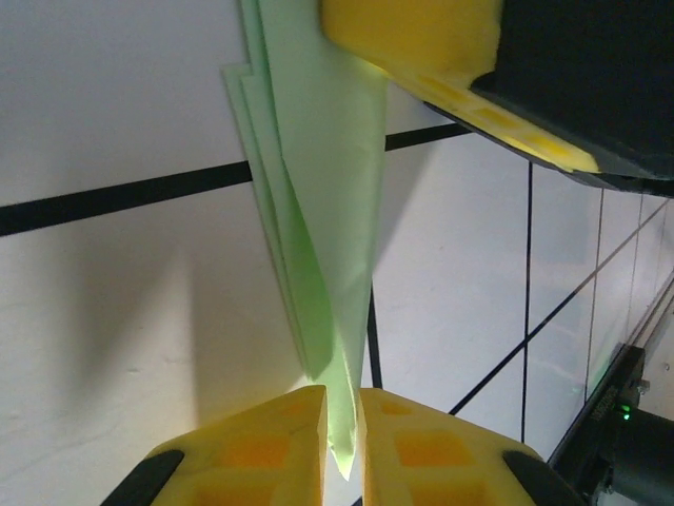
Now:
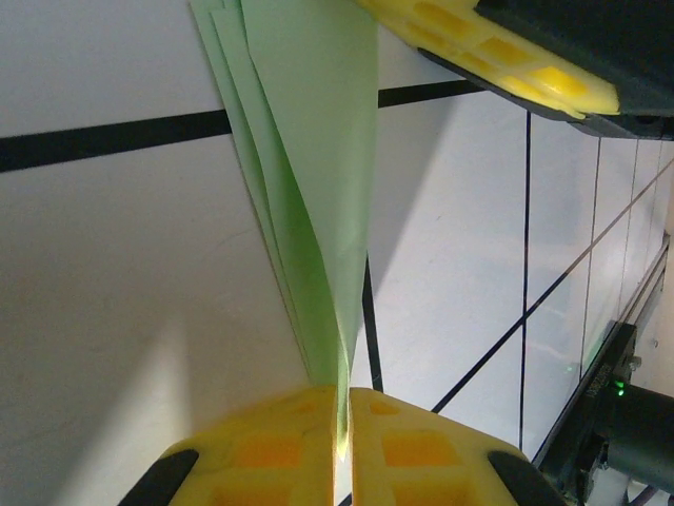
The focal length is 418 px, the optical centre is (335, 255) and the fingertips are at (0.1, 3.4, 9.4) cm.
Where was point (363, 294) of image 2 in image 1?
[367, 321]
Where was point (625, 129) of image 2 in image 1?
[609, 183]
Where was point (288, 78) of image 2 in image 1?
[303, 132]
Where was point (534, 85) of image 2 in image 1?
[526, 139]
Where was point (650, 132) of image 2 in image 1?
[632, 186]
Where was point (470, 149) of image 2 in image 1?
[473, 183]
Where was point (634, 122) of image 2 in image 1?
[616, 179]
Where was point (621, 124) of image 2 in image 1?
[605, 180]
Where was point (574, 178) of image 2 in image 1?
[578, 204]
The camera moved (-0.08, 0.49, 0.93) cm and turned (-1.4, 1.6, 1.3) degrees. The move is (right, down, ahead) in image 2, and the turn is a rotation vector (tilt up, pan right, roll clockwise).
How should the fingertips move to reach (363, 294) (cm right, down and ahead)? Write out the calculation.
Match in image 1: (367, 321)
Lens distortion: small
With the camera's turn undone = (367, 321) rotated by (1.4, -1.6, -1.3) degrees = (357, 310)
Parallax in y = 310 - 294 = 16 px
Pixels from centre = 310 - 255 = 55 px
Depth = (focal length × move down - pixels from centre × move ahead) / parallax = (418 × 0.49 - 55 × 0.93) / 16 = (204.82 - 51.15) / 16 = 153.67 / 16 = 9.6 cm
Right of the camera = (x - centre x) × depth / focal length = (363 - 335) × 9.6 / 418 = 0.6 cm
Down from the camera = (y - centre y) × depth / focal length = (294 - 255) × 9.6 / 418 = 0.9 cm
From the fingertips = (right, down, depth) - fingertips = (0.6, 0.9, 9.6) - (0.1, 3.4, 9.4) = (0.5, -2.5, 0.2) cm
Would closing now pinch that exact spot? no
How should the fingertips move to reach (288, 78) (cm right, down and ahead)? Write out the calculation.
Match in image 1: (303, 132)
Lens distortion: small
With the camera's turn undone = (303, 132) rotated by (1.4, -1.6, -1.3) degrees = (288, 121)
Parallax in y = 121 - 78 = 43 px
Pixels from centre = 121 - 255 = -134 px
Depth = (focal length × move down - pixels from centre × move ahead) / parallax = (418 × 0.49 - (-134) × 0.93) / 43 = (204.82 - (-124.62)) / 43 = 329.44 / 43 = 7.7 cm
Right of the camera = (x - centre x) × depth / focal length = (288 - 335) × 7.7 / 418 = -0.9 cm
Down from the camera = (y - centre y) × depth / focal length = (78 - 255) × 7.7 / 418 = -3.3 cm
From the fingertips = (right, down, depth) - fingertips = (-0.9, -3.3, 7.7) - (0.1, 3.4, 9.4) = (-1.0, -6.7, -1.7) cm
Would closing now pinch that exact spot? no
